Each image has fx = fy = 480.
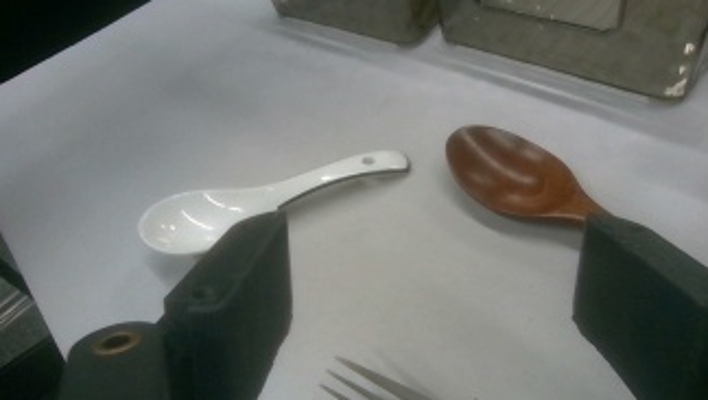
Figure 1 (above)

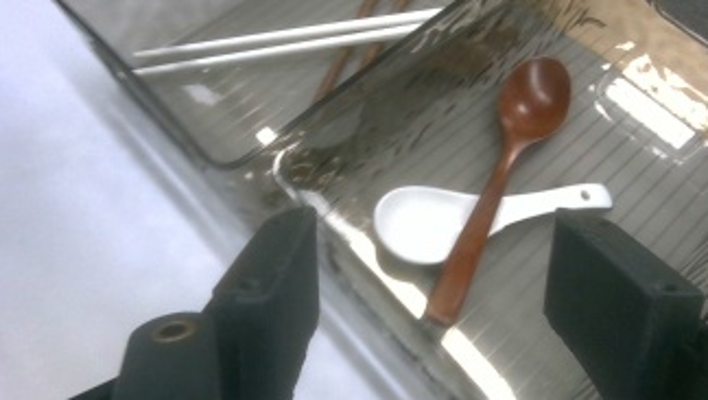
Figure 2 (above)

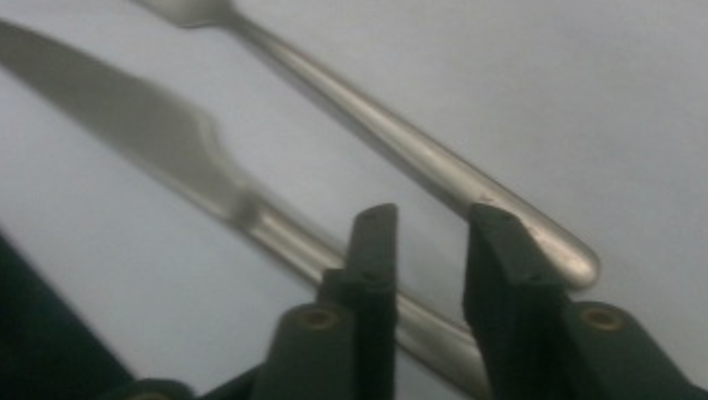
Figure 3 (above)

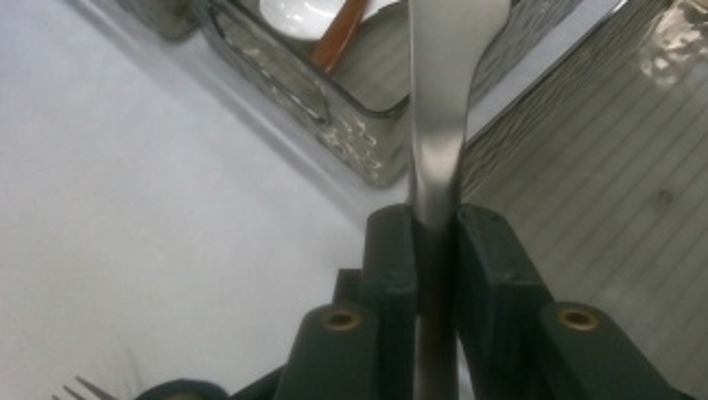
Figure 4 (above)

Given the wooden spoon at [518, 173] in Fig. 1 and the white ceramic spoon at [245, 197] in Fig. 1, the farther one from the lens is the white ceramic spoon.
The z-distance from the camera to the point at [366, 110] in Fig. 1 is 284 mm.
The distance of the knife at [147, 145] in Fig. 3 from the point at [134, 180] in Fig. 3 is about 11 mm.
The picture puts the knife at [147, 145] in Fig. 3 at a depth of 145 mm.
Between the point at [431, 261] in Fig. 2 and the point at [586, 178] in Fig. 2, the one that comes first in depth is the point at [431, 261] in Fig. 2.
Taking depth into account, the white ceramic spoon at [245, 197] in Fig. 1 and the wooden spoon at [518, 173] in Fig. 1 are 134 mm apart.
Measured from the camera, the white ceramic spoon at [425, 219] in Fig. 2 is 238 mm away.
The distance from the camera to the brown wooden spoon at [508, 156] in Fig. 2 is 255 mm.
